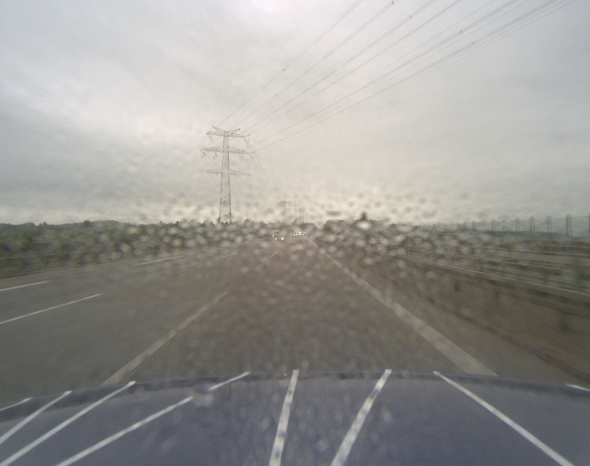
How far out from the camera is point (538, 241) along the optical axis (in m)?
28.9

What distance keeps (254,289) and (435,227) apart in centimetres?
5118

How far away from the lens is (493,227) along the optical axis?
35.7m

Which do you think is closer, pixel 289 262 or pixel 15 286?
pixel 15 286

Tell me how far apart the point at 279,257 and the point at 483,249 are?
11.9 meters

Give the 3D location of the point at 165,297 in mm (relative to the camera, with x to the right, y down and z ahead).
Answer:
(-3703, 1846, 7830)

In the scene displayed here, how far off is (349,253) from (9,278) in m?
19.3

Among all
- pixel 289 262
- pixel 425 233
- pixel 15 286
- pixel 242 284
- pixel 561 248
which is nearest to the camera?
pixel 242 284

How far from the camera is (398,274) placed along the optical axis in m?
10.4

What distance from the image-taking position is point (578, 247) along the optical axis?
24549 mm

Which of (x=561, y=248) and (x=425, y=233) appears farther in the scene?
(x=425, y=233)

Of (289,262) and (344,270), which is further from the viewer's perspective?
(289,262)

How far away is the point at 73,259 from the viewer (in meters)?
18.7

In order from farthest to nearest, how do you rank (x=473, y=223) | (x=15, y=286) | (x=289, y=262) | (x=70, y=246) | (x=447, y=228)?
1. (x=447, y=228)
2. (x=473, y=223)
3. (x=70, y=246)
4. (x=289, y=262)
5. (x=15, y=286)

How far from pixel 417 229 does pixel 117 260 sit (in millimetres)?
55932

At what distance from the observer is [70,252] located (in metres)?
18.3

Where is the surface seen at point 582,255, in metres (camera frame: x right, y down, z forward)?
(24.96, 2.00, 23.62)

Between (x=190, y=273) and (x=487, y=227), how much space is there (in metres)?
39.1

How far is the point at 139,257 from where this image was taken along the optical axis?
2321 centimetres

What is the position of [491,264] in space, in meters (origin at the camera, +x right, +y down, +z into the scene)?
(6.33, 1.03, 8.80)

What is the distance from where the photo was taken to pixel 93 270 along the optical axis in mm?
14682

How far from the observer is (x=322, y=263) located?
52.5 feet

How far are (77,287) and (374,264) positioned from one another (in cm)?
1242
